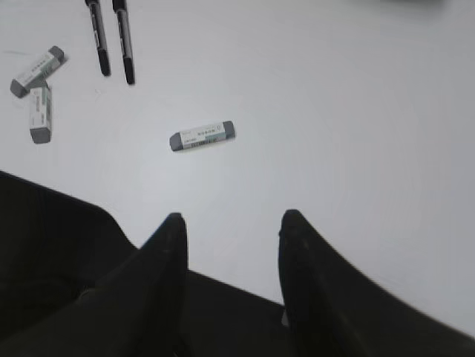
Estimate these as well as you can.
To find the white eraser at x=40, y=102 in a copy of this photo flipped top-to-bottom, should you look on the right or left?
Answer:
left
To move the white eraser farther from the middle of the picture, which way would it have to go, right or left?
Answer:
left
